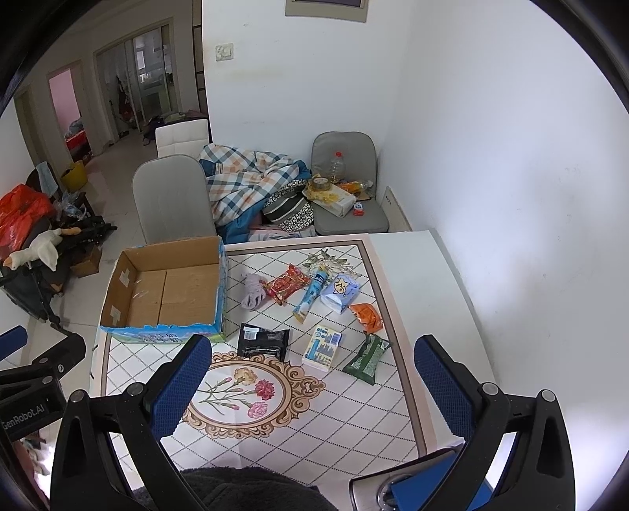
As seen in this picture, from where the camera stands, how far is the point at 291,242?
82.6 cm

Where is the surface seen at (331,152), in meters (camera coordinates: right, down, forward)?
(0.117, -0.666, 1.294)

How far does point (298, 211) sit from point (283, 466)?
1207 mm

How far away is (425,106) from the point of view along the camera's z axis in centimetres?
84.1

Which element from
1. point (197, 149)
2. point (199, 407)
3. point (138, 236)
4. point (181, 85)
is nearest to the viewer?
point (199, 407)

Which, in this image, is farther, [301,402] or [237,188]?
[237,188]

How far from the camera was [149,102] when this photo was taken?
283.9 cm

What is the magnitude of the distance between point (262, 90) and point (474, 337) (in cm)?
146.3

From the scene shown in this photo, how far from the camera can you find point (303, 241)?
0.832m

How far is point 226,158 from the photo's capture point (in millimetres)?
1255

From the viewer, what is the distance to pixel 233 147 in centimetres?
126.0

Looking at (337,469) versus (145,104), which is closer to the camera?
(337,469)

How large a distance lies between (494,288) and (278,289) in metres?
0.690

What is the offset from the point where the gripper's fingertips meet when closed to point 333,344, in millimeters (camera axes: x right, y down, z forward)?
(55, 166, 486)

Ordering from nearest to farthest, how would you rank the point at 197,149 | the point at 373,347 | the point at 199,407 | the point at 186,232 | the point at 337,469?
1. the point at 337,469
2. the point at 199,407
3. the point at 373,347
4. the point at 186,232
5. the point at 197,149

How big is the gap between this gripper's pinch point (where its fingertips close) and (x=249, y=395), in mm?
514

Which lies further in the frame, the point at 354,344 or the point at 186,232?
the point at 186,232

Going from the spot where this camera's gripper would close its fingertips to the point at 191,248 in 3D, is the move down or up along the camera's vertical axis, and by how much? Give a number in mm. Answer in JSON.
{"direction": "up", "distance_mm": 93}

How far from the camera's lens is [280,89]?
102.4cm

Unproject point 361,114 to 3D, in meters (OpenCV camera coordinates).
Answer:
(0.283, -0.869, 1.165)

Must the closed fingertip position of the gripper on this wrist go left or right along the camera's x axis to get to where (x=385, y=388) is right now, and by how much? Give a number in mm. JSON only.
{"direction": "right", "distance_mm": 193}

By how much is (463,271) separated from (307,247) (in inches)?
23.09

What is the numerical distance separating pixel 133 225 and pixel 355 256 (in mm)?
2115

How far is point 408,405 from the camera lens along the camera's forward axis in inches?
20.62

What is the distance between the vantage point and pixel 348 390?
55.7 cm

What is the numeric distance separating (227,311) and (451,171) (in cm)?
94.0

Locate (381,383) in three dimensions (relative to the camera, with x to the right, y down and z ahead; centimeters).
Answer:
(18.4, 30.6, 56.8)
